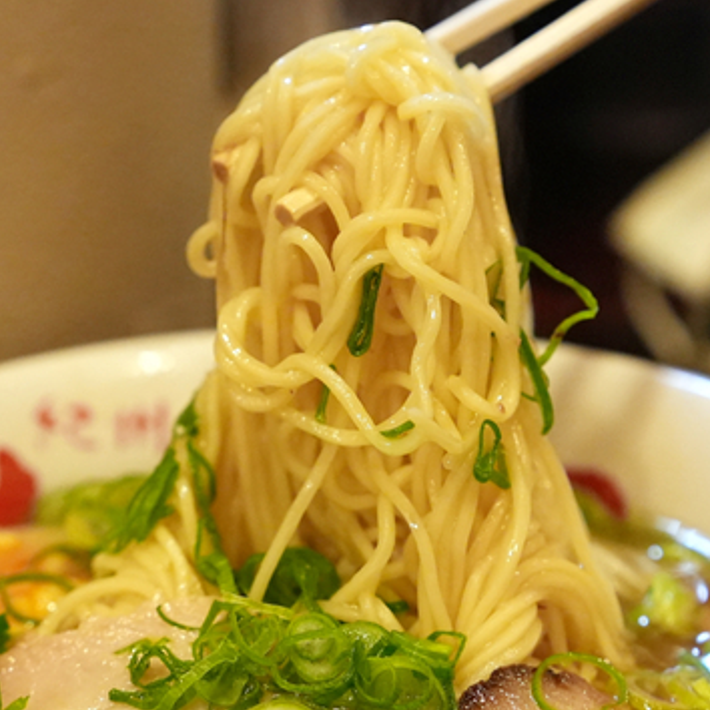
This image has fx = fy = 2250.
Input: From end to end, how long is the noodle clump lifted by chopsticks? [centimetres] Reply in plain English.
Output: That's around 10.8 cm.
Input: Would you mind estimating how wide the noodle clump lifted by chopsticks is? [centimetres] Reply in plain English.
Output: It's about 5.6 cm across.
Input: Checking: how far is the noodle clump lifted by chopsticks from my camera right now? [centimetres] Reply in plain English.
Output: Depth: 37.8 cm.
